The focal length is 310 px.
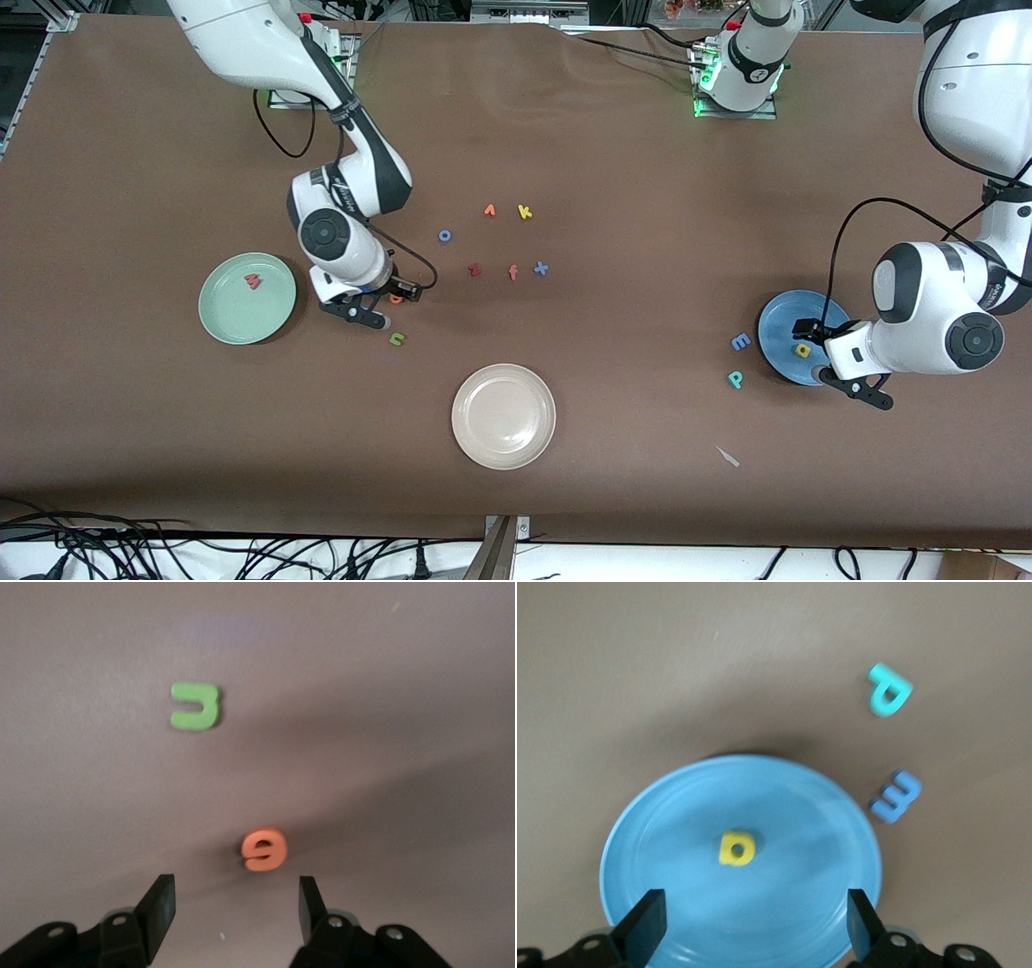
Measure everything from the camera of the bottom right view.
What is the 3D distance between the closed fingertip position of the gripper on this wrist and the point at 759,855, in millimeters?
73

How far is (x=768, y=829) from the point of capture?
0.23 metres

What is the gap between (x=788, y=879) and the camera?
9.58 inches

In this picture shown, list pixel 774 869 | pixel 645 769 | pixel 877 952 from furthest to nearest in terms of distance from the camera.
1. pixel 774 869
2. pixel 645 769
3. pixel 877 952

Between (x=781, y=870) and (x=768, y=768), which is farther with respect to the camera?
(x=781, y=870)

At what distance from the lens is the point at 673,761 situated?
0.22 metres

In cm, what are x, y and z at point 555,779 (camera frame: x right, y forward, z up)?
(-15.4, 21.4, -0.1)

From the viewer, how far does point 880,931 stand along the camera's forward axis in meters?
0.11

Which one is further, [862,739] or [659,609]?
[862,739]

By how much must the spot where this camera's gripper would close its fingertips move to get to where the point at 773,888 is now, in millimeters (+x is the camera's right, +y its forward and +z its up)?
(7, 80, -24)

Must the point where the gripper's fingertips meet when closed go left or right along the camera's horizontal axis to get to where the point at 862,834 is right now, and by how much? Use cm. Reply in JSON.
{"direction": "right", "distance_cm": 7.1}

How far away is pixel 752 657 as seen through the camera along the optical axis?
7.98 inches

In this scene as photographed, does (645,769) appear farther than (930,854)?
No

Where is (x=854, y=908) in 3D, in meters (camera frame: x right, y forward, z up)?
(0.033, 0.133, -0.056)

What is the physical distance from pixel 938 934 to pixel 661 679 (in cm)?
30.9

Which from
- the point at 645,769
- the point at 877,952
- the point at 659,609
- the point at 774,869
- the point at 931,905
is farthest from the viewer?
the point at 931,905

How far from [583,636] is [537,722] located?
0.07 m

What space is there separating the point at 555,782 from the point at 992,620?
12.49 inches

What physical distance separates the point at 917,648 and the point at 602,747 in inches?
8.84

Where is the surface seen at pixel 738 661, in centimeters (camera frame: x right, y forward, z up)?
(-2.6, 20.3, 7.6)

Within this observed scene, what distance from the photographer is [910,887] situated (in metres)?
0.26

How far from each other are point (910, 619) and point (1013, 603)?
70 mm

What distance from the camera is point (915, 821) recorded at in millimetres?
245

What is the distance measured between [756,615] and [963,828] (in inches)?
8.83

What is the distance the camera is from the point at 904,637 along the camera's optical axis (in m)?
0.21

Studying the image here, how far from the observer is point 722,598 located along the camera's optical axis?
0.630 feet

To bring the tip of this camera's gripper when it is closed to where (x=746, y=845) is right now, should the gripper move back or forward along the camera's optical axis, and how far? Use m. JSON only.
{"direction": "forward", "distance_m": 0.060}
